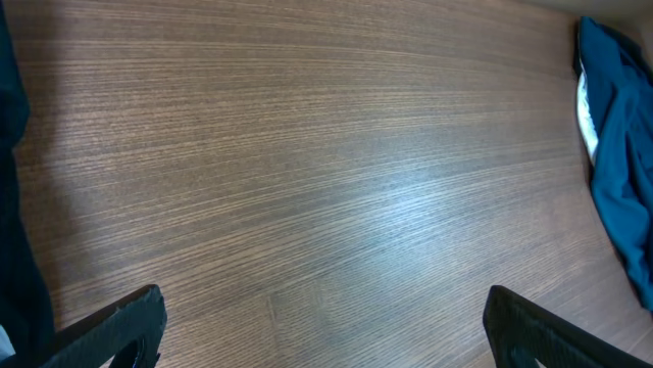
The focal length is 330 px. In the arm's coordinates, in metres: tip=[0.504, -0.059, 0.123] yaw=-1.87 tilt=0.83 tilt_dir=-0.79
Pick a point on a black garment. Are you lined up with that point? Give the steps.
Black garment: pixel (26, 308)
Where the gripper would land if lowered straight down: (228, 284)
Offset right in the image ≈ -0.096 m
Offset up in the image ≈ -0.009 m
Image right, in the arm's axes = (cos(yaw), sin(yaw)) = (cos(-1.87), sin(-1.87)) = (-0.295, -0.956)
Image up, in the arm's axes = (-sin(yaw), cos(yaw)) = (0.956, -0.295)
Move = offset right × image right + offset up × image up = -0.096 × (-0.295, -0.956) + (-0.009) × (0.956, -0.295) = (0.020, 0.094) m
Target = tip + move = (0.504, -0.059) + (0.020, 0.094) = (0.524, 0.035) m
Distance to move = √(0.020² + 0.094²) = 0.096 m
Lined up (within 0.02 m)? 0.096 ≥ 0.02, so no
